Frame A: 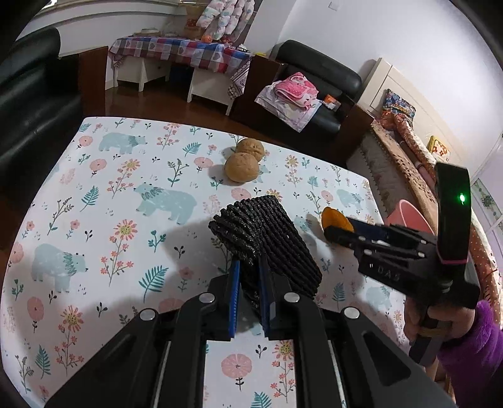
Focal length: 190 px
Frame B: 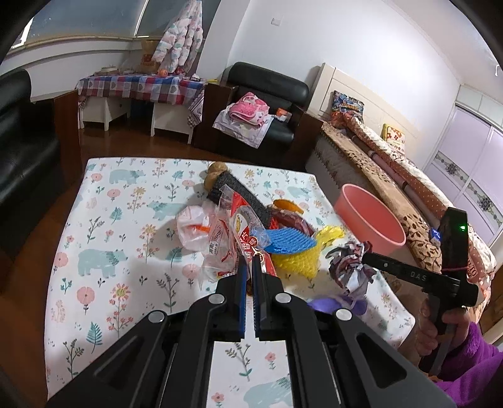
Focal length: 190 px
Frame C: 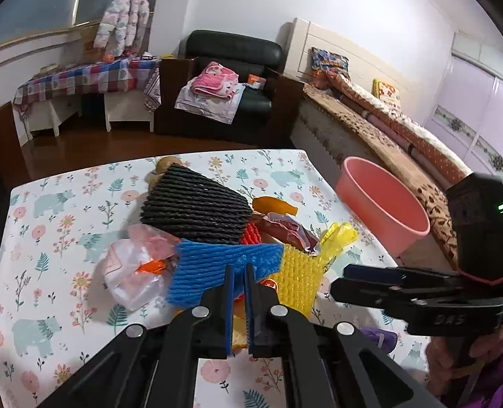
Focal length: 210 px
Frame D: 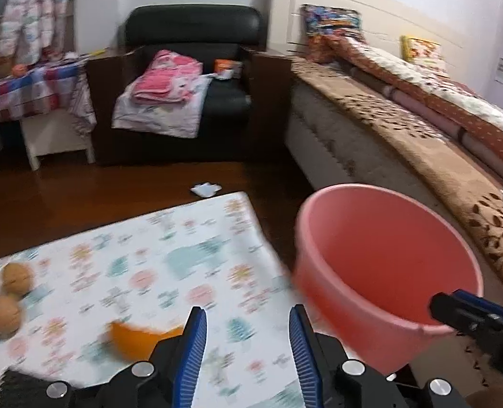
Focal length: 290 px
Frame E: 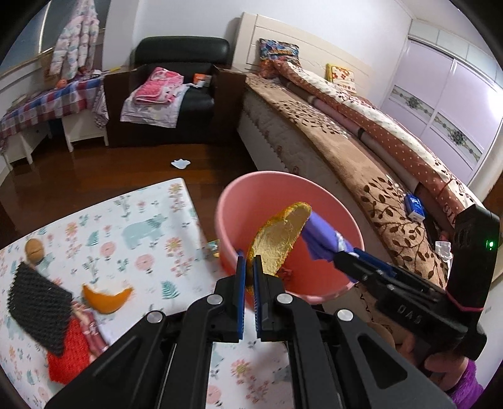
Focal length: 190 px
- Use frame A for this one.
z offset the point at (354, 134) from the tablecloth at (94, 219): 98.4 centimetres
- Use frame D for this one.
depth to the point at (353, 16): 150.2 centimetres
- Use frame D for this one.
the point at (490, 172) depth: 55.7 centimetres
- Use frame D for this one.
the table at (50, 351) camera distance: 17.5 centimetres
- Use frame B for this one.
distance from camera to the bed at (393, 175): 87.8 centimetres
